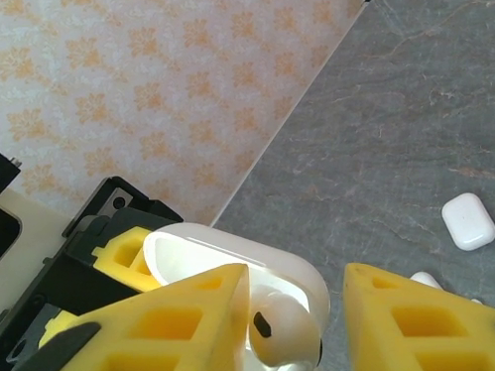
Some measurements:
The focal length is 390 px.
To get to the earbud located at [282, 332] in this view, which way must the closed white case located at [468, 221] slide, left or right?
Answer: Left
To end up at the earbud located at [282, 332], does the closed white case located at [468, 221] have to move farther from the camera or closer to it?
Answer: Closer
